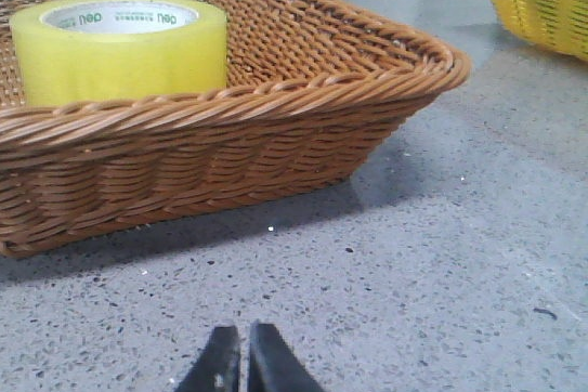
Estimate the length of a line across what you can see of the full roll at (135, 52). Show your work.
Actual size ≈ 10.1 cm
Edge pixels: (15, 52), (226, 52)
Size in pixels = 226 − 15 = 211 px
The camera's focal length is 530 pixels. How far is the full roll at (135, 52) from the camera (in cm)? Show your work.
Depth = focal length × actual size / size in pixels = 530 × 10.1 / 211 = 25.4 cm
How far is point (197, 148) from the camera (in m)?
0.20
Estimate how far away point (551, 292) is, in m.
0.21
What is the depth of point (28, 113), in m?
0.16
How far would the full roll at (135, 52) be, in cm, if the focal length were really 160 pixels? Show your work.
Depth = focal length × actual size / size in pixels = 160 × 10.1 / 211 = 7.7 cm
